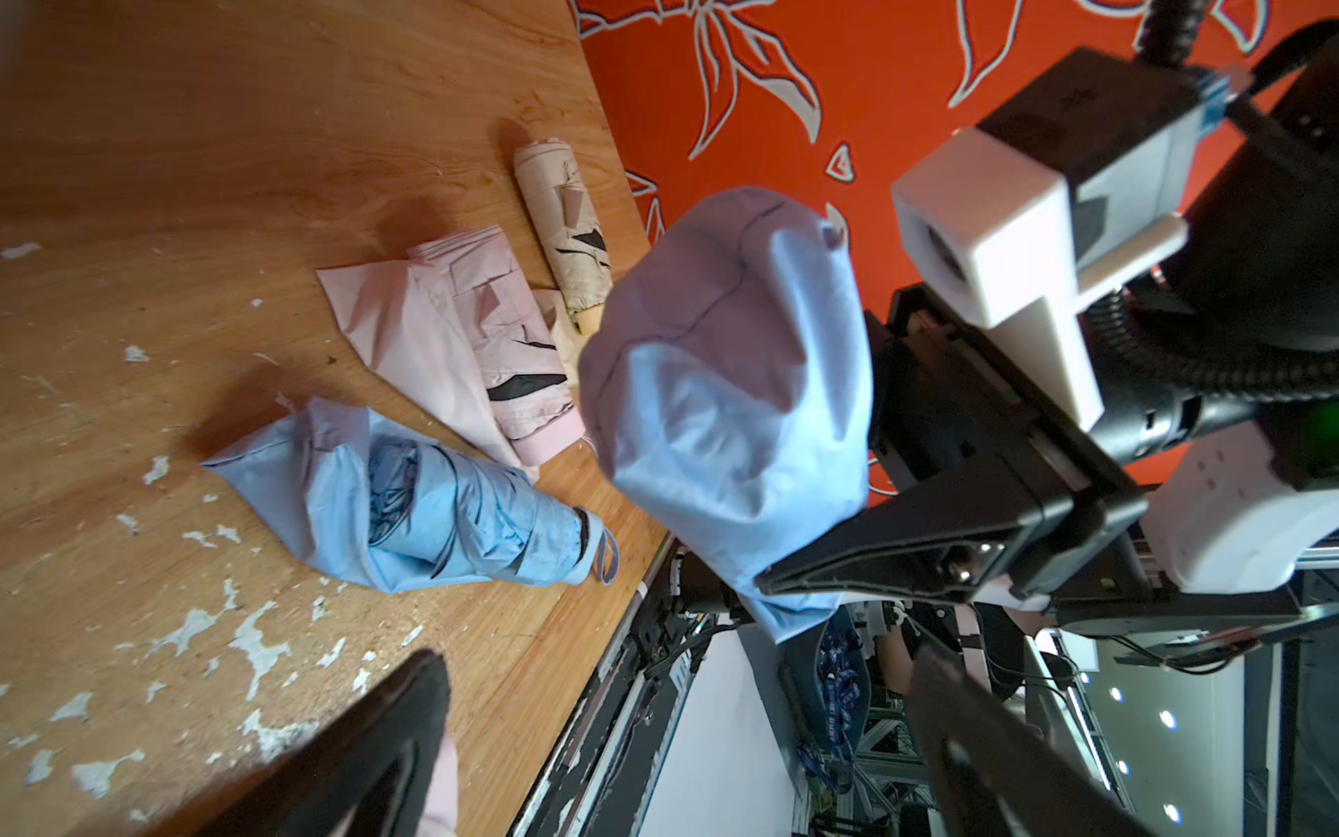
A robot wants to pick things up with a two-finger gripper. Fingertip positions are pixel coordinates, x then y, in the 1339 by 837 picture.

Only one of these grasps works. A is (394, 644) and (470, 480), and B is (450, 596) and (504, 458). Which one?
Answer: B

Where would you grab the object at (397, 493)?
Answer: [[445, 598], [489, 447]]

